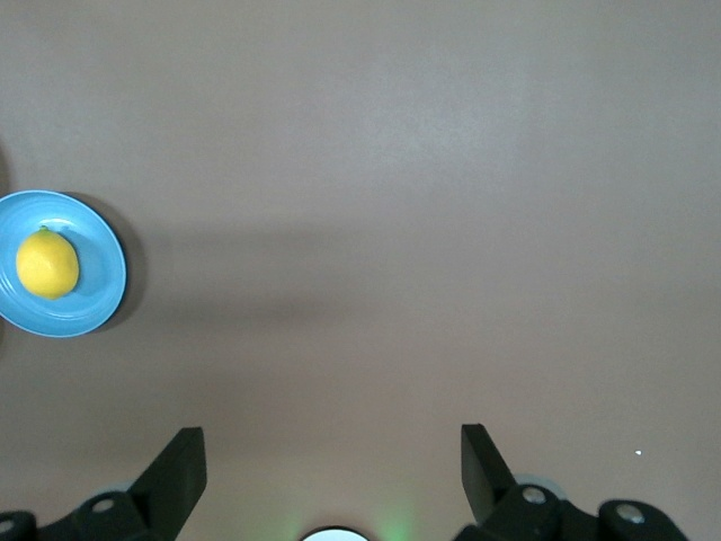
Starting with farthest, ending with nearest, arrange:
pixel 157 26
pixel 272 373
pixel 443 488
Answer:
pixel 443 488 > pixel 272 373 > pixel 157 26

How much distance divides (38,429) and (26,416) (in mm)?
27

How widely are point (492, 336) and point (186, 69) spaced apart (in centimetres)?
54.4

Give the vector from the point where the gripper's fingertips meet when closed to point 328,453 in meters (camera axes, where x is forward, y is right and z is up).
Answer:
(0.505, -0.042, -0.219)

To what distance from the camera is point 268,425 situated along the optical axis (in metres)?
0.656

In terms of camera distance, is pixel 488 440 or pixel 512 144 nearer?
pixel 488 440

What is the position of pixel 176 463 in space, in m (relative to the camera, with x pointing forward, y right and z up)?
(0.126, -0.054, -0.056)

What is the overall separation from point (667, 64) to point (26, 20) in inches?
31.43

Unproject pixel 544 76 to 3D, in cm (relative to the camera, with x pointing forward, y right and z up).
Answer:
(55.1, 23.1, 25.0)

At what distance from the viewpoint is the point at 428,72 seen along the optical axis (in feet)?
1.798

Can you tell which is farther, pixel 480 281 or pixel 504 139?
pixel 480 281

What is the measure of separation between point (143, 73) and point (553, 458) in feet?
2.623

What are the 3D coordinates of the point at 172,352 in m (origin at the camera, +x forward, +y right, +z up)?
(0.627, -0.274, -0.115)

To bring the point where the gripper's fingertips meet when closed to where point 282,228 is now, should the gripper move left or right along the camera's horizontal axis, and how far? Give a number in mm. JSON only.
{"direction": "left", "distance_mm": 98}

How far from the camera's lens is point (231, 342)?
625 mm

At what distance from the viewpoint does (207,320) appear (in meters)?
0.617

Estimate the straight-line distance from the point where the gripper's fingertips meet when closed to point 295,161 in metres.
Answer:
0.461

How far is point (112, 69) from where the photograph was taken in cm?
54.1

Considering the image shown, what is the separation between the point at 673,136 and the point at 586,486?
0.537 metres

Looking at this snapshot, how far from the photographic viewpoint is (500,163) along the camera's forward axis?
1.885 feet

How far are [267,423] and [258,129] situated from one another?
16.64 inches

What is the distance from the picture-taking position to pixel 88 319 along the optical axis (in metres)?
0.593

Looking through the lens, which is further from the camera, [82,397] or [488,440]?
[82,397]

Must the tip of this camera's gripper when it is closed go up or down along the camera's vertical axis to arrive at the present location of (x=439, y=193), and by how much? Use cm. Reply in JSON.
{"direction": "up", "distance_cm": 16.5}

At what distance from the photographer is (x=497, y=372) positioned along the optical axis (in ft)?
2.106

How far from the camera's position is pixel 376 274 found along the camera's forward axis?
0.605 meters

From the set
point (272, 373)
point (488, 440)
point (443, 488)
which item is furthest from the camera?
point (443, 488)
